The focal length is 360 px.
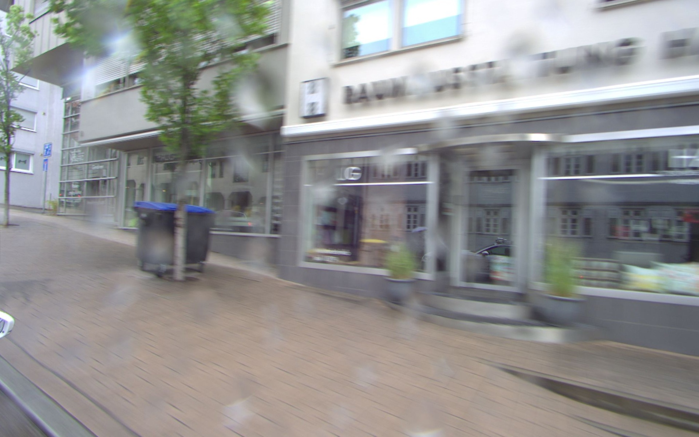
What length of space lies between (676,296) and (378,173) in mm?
5087

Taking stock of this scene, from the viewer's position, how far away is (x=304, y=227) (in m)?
7.21

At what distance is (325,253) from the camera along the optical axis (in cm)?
704

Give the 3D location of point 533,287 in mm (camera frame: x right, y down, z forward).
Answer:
(2636, 815, 5190)

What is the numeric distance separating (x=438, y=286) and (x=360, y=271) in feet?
4.64

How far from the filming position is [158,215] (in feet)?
21.5

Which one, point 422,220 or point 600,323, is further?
point 422,220

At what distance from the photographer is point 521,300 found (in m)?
5.64

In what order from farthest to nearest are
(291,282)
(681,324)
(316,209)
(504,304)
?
1. (316,209)
2. (291,282)
3. (504,304)
4. (681,324)

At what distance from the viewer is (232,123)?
7.77 m

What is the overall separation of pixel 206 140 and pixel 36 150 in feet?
84.1

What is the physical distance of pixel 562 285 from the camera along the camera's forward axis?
15.4ft

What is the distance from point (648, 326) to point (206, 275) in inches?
290

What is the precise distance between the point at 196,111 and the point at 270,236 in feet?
12.6

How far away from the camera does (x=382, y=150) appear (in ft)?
21.5

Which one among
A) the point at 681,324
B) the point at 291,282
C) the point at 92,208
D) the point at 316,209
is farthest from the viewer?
the point at 92,208

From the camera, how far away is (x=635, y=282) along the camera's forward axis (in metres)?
4.88

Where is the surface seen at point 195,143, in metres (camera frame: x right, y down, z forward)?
(-2.91, -1.53, 6.70)

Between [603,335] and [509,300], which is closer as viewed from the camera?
[603,335]

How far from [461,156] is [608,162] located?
4.15 meters

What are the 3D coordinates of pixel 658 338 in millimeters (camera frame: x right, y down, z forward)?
(3956, 1364, 4618)

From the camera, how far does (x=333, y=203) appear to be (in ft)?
28.3
